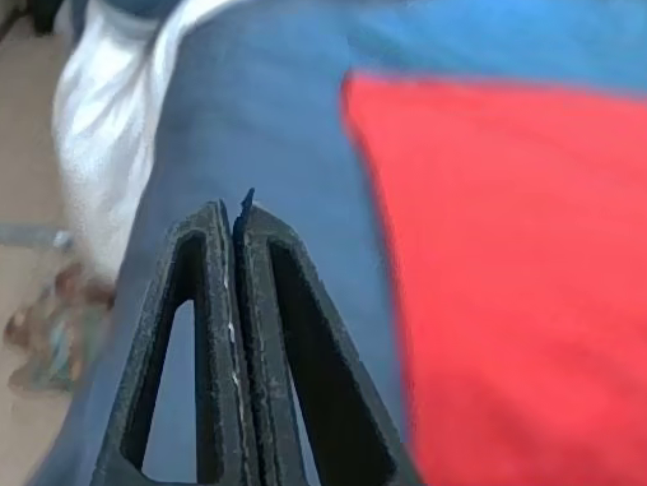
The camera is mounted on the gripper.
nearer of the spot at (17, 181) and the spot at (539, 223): the spot at (539, 223)
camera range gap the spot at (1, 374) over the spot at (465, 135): 45cm
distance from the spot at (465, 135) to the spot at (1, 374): 79cm
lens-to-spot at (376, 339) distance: 50cm
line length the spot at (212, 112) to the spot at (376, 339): 30cm
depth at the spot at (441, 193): 63cm
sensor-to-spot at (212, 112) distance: 71cm
